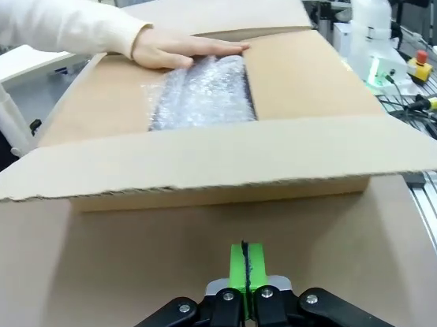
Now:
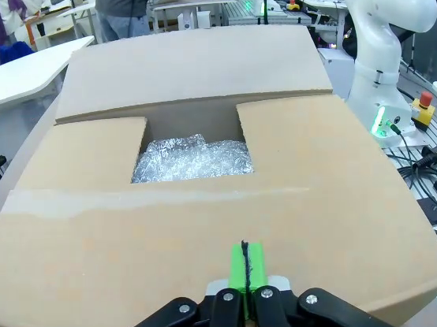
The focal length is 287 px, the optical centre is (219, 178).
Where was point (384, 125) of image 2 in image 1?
[380, 76]
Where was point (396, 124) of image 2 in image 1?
[391, 75]
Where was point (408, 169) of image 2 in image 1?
[401, 112]
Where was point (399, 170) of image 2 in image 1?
[391, 113]
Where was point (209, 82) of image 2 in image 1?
[218, 23]
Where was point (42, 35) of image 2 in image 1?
hidden
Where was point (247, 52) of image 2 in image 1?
[247, 3]
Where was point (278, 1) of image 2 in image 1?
out of view
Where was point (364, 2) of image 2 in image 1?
out of view
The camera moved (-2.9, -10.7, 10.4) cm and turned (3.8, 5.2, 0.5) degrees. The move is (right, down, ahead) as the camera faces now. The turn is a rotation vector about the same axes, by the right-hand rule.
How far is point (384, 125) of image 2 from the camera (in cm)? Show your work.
In image 1: (380, 76)
Lens distortion: too large to triangulate
Depth ≈ 61.3 cm
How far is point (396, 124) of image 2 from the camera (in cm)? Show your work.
In image 1: (391, 75)
Lens distortion: too large to triangulate
Depth ≈ 62.1 cm
